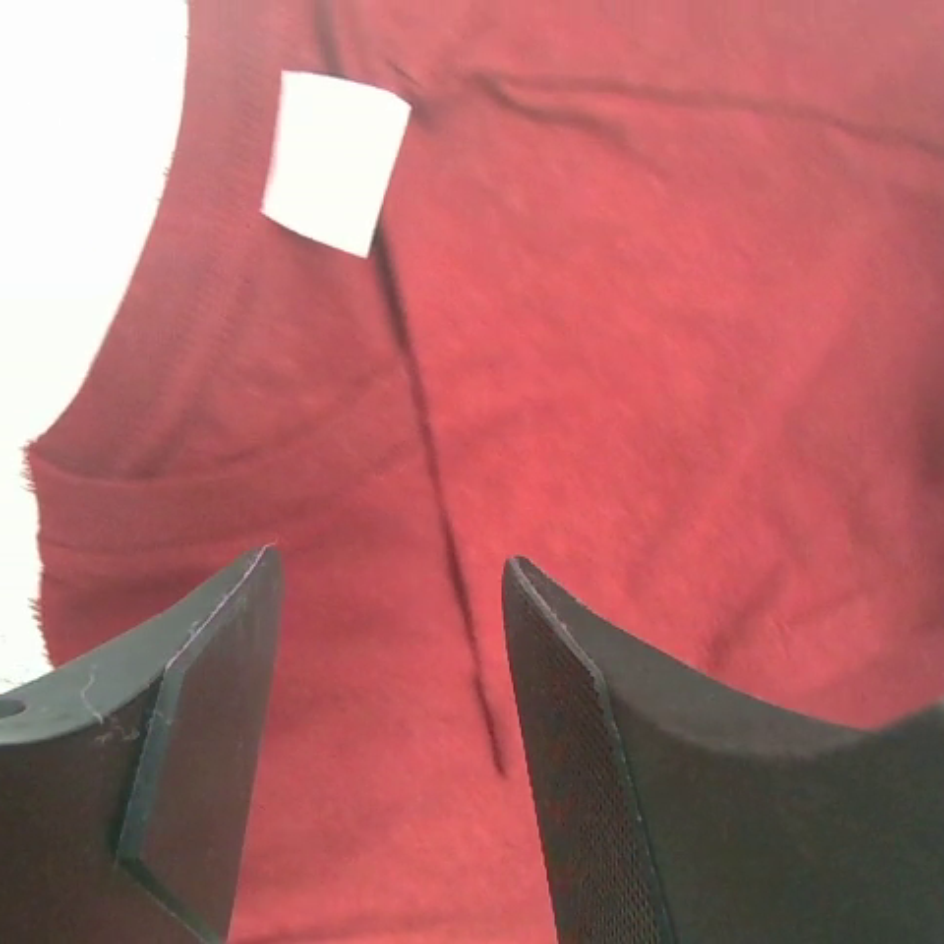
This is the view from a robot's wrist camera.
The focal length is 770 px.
the maroon t-shirt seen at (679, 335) side relative to gripper (left/right): Right.
left/right shift for the white label: 1 centimetre left.
forward distance from the gripper tips along the gripper's axis to the maroon t-shirt: 8 centimetres.
